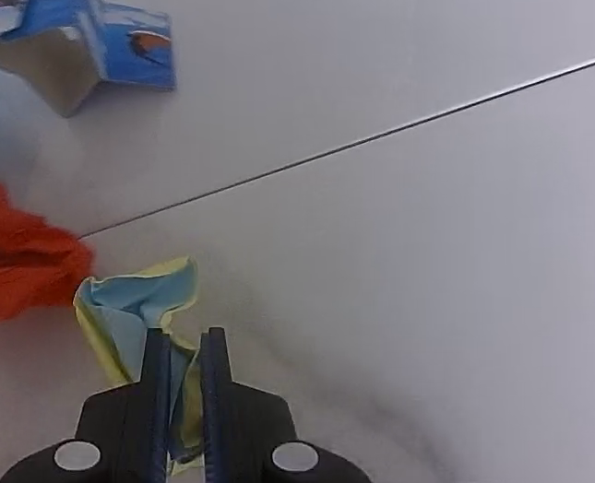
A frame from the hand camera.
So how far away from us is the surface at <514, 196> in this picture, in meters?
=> 0.186 meters
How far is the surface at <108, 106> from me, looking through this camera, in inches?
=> 8.9 inches
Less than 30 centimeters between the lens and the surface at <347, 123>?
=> yes
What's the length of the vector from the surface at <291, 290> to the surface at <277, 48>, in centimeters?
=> 10.5 centimeters
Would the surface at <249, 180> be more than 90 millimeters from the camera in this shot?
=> yes
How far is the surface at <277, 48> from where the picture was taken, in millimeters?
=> 227 millimeters
